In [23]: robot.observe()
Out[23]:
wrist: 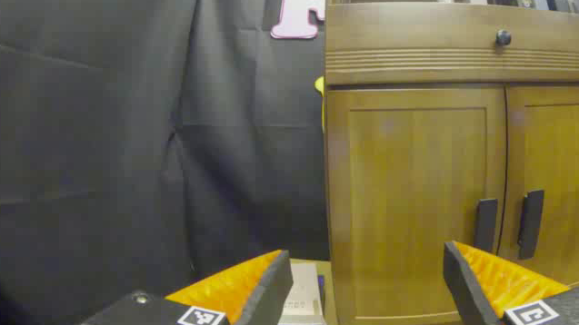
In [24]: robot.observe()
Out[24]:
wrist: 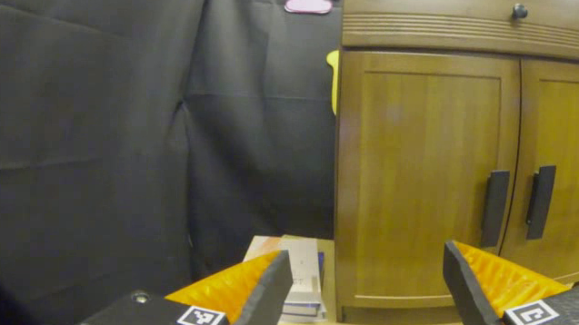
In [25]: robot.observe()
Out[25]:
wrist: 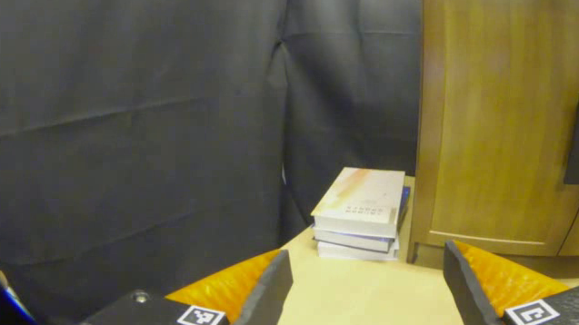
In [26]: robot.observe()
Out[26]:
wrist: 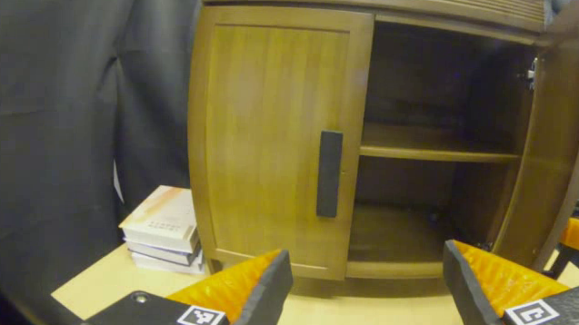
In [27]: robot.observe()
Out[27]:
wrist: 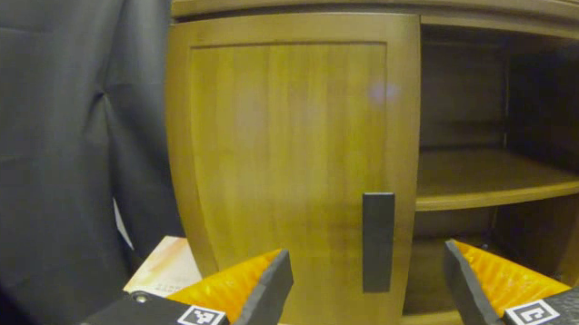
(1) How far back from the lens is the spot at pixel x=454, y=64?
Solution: 58.2 cm
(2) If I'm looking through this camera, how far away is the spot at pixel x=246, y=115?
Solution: 32.4 cm
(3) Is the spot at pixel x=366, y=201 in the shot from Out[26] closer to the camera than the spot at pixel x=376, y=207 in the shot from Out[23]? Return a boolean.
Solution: false
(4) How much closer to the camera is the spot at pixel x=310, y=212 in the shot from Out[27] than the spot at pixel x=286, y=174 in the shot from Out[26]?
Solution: 16.5 cm
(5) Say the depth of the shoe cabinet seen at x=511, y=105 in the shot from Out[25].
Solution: 35.6 cm
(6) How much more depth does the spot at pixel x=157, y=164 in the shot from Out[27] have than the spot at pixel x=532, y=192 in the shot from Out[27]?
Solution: 69.5 cm
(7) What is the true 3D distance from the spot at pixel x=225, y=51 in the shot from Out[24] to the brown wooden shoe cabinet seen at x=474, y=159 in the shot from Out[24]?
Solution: 97.3 cm
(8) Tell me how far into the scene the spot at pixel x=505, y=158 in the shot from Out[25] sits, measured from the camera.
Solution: 39.8 cm
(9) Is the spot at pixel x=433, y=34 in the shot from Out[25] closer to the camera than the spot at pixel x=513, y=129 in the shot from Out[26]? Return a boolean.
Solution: true
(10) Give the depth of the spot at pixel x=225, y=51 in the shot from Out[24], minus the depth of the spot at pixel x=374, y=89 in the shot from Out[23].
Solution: 59.1 cm
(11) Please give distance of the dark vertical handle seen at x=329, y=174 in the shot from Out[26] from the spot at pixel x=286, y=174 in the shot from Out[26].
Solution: 8.2 cm
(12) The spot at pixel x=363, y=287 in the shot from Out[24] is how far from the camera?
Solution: 55.2 cm
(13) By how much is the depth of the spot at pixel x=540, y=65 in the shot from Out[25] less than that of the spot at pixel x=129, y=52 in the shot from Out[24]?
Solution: 47.3 cm
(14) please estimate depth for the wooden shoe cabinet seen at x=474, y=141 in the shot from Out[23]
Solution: 42.2 cm
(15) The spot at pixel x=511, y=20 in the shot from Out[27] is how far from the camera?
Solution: 22.2 cm
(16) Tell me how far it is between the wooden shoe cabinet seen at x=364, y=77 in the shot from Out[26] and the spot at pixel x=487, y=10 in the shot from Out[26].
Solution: 25.5 cm
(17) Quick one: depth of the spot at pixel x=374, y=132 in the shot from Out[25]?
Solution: 109.7 cm
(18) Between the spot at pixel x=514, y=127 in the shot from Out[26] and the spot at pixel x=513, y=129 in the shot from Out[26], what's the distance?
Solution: 0.9 cm
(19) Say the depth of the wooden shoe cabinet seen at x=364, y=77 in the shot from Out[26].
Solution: 41.9 cm
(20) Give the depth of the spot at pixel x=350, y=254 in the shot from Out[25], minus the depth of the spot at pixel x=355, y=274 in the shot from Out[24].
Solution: 11.9 cm
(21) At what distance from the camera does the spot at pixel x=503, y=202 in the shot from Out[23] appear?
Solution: 42.2 cm
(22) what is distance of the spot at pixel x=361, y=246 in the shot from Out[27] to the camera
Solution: 35.0 cm
